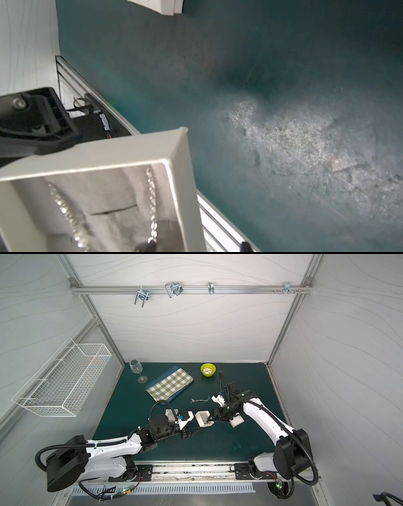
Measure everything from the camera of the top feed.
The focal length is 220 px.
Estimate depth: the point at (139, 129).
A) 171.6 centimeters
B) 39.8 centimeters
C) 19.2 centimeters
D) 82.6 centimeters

B

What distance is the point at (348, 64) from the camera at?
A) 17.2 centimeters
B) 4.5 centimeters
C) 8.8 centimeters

A

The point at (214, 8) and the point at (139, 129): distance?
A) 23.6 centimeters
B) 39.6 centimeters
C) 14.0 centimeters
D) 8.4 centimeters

A

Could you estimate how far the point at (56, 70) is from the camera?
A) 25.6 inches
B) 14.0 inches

A

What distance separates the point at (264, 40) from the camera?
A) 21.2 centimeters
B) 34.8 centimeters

A

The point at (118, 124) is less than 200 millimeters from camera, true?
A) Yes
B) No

B

